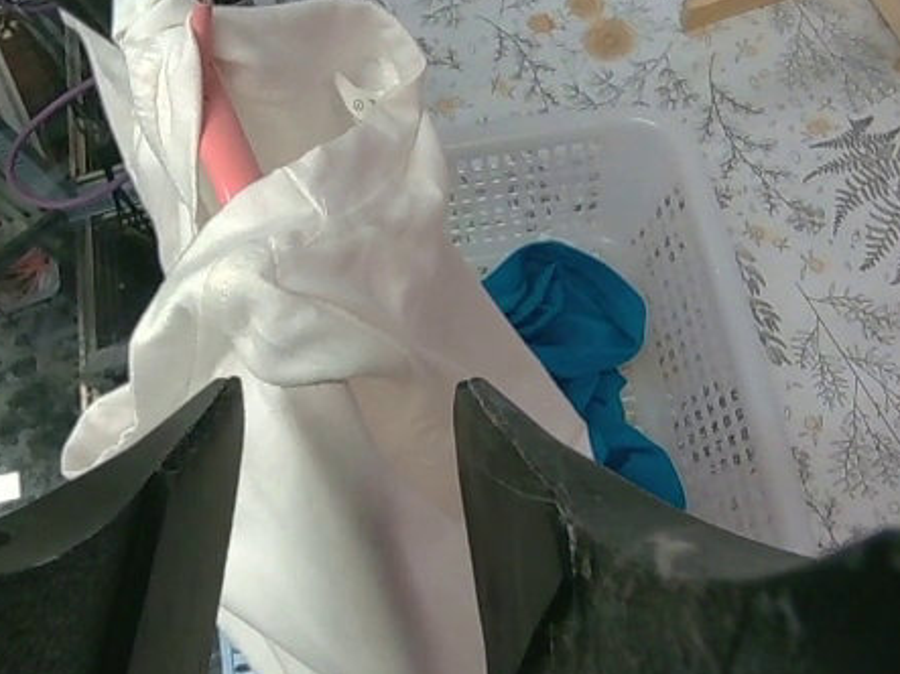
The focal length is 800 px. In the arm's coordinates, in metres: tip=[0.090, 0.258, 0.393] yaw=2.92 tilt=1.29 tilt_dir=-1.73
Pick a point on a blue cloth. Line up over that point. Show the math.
Blue cloth: pixel (569, 305)
Where the gripper would land: (375, 422)
Error right in the image ≈ 0.067 m
Error up in the image ≈ 0.152 m
Image right, in the arm's axes = (cos(yaw), sin(yaw)) = (cos(2.92), sin(2.92)) = (-0.976, 0.220)
Image up, in the arm's axes = (-sin(yaw), cos(yaw)) = (-0.220, -0.976)
Move = error right * image right + error up * image up = 0.067 * (-0.976, 0.220) + 0.152 * (-0.220, -0.976) = (-0.099, -0.134) m
Target = tip + move = (0.090, 0.258) + (-0.099, -0.134) = (-0.009, 0.124) m
Length of the move = sqrt((-0.099)^2 + (-0.134)^2) = 0.167 m
Lined up before moving (within 0.02 m)? 0.167 >= 0.02, so no
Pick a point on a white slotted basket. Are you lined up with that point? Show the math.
White slotted basket: pixel (618, 187)
Where the gripper would land: (375, 422)
Error right in the image ≈ 0.105 m
Error up in the image ≈ 0.222 m
Image right, in the arm's axes = (cos(yaw), sin(yaw)) = (cos(2.92), sin(2.92)) = (-0.976, 0.220)
Image up, in the arm's axes = (-sin(yaw), cos(yaw)) = (-0.220, -0.976)
Move = error right * image right + error up * image up = 0.105 * (-0.976, 0.220) + 0.222 * (-0.220, -0.976) = (-0.151, -0.194) m
Target = tip + move = (0.090, 0.258) + (-0.151, -0.194) = (-0.061, 0.064) m
Length of the move = sqrt((-0.151)^2 + (-0.194)^2) = 0.246 m
Lined up (within 0.02 m)? 0.246 >= 0.02, so no
